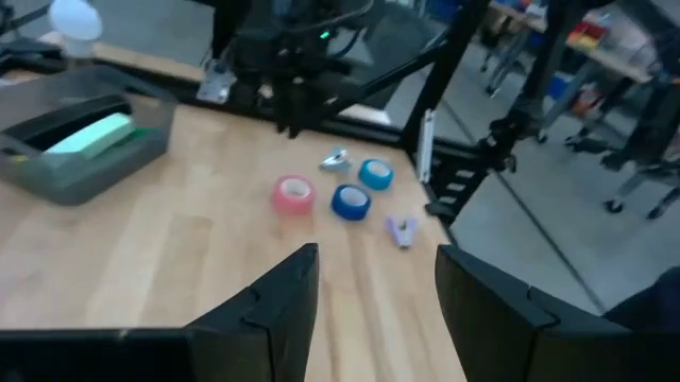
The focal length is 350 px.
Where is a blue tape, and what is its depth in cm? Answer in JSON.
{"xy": [351, 203], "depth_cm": 52.8}
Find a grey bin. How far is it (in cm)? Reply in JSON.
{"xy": [69, 178], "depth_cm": 37.9}
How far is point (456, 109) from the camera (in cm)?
366.5
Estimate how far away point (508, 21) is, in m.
4.784
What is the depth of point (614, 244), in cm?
264.4
